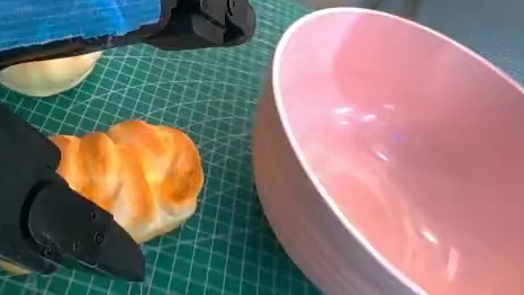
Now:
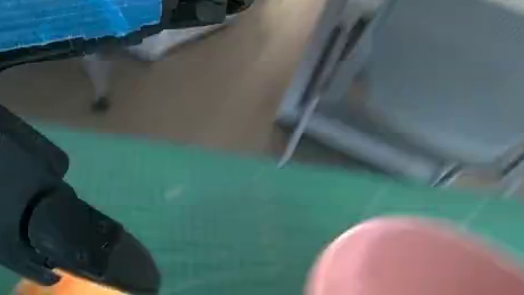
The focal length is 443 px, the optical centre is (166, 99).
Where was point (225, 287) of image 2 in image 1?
[205, 70]
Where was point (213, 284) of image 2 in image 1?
[194, 64]
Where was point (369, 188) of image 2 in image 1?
hidden
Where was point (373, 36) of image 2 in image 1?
out of view
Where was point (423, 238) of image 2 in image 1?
[420, 38]
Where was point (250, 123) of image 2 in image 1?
hidden
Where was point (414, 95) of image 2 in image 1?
[469, 22]
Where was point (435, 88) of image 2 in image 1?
[496, 18]
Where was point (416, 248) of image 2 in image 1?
[410, 49]
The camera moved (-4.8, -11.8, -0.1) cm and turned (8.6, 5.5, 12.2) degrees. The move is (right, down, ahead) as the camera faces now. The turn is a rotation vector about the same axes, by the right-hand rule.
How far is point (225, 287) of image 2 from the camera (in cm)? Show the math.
Match in image 1: (205, 70)
Lens distortion: small
Corrected for the turn = (205, 70) rotated by (-8.6, -5.5, -12.2) degrees = (163, 133)
Shift in y = 133 - 287 = -154 px
Pixels from centre = 133 - 99 = 34 px
Depth = (focal length · move down - pixels from centre · move ahead) / shift = (443 · (-11.8) - 34 · (-0.1)) / (-154) = (-5227.4 - (-3.4)) / (-154) = -5224 / (-154) = 33.9 cm
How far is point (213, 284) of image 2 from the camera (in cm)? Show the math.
Match in image 1: (194, 64)
Lens distortion: small
Corrected for the turn = (194, 64) rotated by (-8.6, -5.5, -12.2) degrees = (151, 130)
Shift in y = 130 - 284 = -154 px
Pixels from centre = 130 - 99 = 31 px
Depth = (focal length · move down - pixels from centre · move ahead) / shift = (443 · (-11.8) - 31 · (-0.1)) / (-154) = (-5227.4 - (-3.1)) / (-154) = -5224.3 / (-154) = 33.9 cm
